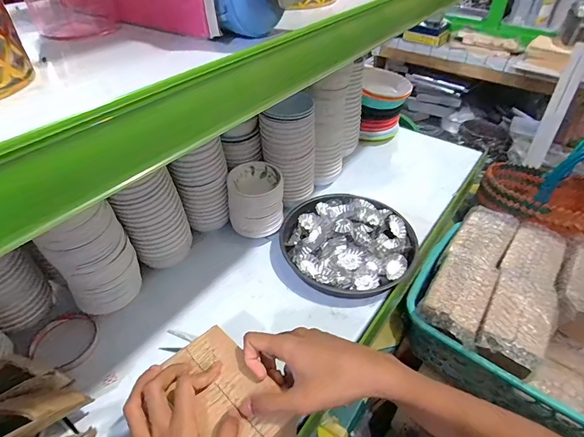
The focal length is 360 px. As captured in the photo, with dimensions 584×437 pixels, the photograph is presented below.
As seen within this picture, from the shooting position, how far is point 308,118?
1.902 ft

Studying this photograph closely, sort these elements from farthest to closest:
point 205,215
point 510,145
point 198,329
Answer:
point 510,145 → point 205,215 → point 198,329

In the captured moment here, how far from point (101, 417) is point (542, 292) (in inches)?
25.50

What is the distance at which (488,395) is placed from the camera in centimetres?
60.9

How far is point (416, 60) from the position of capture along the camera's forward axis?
2.161m

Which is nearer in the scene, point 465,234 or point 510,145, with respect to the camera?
point 465,234

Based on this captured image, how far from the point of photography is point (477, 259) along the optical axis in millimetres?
624

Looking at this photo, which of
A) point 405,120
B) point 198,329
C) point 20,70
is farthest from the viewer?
point 405,120

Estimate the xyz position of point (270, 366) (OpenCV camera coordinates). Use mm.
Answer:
(-23, 158, 383)

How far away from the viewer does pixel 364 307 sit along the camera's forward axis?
1.694ft

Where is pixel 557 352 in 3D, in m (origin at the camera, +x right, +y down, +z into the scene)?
(0.446, 0.226, 0.601)

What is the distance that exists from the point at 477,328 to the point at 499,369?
0.203ft

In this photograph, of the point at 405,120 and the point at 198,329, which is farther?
the point at 405,120

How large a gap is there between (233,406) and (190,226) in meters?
0.315

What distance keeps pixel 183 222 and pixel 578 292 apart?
2.063ft

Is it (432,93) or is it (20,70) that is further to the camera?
(432,93)

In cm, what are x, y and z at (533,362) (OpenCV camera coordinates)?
(33.3, 20.0, 49.5)

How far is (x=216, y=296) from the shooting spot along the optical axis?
543 mm

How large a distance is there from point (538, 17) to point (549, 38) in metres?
0.159

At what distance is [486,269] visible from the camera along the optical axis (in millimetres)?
606

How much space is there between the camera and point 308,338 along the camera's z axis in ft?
1.168

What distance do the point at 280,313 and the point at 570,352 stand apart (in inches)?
19.53

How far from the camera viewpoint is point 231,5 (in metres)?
0.254
